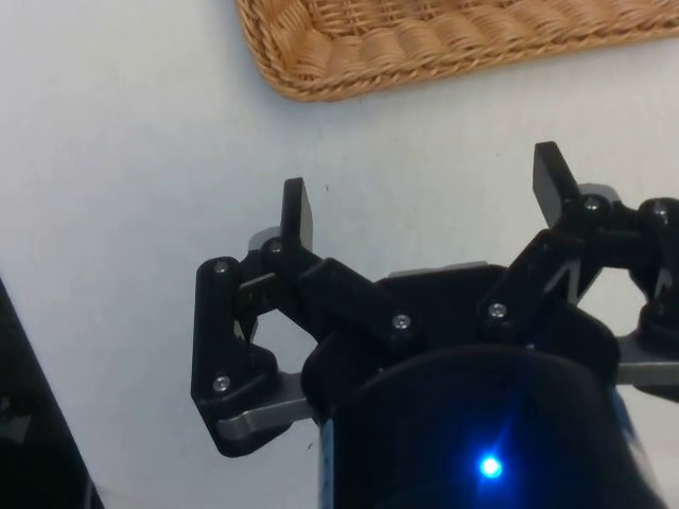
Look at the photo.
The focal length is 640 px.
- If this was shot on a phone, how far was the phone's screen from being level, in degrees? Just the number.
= 25
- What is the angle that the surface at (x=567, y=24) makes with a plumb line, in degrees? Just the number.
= 17
